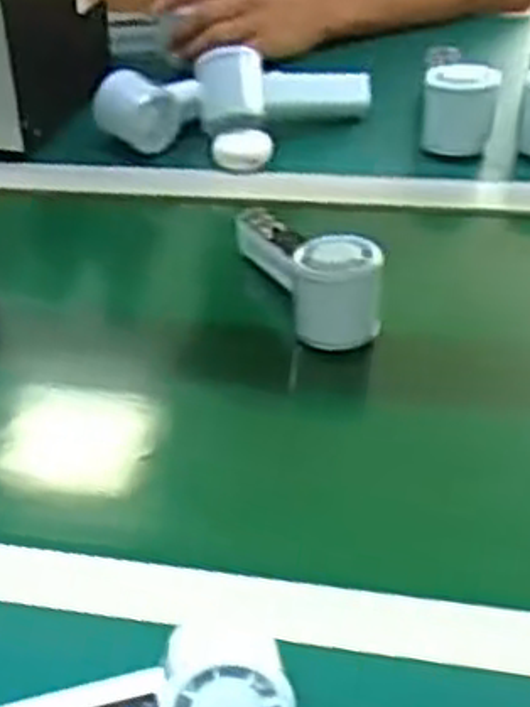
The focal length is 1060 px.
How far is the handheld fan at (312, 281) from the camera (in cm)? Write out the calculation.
Opposite edges: (238, 252), (383, 252)
True size ≈ 10.3 cm
Apparent size = 383 - 238 = 145 px
Depth = focal length × true size / apparent size = 1060 × 10.3 / 145 = 75.3 cm
